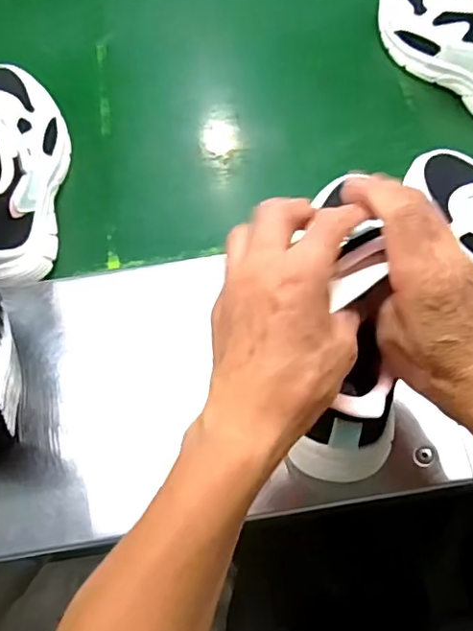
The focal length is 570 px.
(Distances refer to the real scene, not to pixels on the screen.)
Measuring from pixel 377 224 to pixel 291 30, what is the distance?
533 mm

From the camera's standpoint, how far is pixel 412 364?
332 millimetres

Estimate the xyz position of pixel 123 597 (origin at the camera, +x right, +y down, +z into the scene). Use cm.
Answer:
(-5.2, 12.9, 25.0)

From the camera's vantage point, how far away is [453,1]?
61.2 centimetres

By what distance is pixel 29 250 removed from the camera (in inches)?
21.16

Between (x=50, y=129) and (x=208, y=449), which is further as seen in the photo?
(x=50, y=129)

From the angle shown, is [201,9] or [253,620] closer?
[253,620]

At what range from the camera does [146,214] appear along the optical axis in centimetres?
59.8

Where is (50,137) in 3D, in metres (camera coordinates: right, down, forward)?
(-0.181, -0.170, 0.600)

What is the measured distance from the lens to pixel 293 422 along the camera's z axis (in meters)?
0.276

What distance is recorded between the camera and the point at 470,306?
32.3 cm

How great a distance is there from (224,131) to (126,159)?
114mm

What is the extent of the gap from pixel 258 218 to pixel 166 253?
0.783 ft

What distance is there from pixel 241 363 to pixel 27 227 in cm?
31.5

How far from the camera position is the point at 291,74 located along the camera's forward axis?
0.719 m

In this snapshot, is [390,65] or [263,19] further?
[263,19]

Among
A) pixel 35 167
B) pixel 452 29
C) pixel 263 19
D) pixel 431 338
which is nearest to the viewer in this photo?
pixel 431 338

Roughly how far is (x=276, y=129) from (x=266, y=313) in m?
0.420

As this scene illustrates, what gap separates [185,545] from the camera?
256 mm

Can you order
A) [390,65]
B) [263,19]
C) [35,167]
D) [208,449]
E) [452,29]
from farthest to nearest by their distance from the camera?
[263,19] > [390,65] > [452,29] > [35,167] > [208,449]

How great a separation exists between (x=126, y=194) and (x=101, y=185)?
0.090 ft

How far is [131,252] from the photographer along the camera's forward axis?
56.4 centimetres

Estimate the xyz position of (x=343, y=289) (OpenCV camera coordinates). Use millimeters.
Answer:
(63, -14, 337)
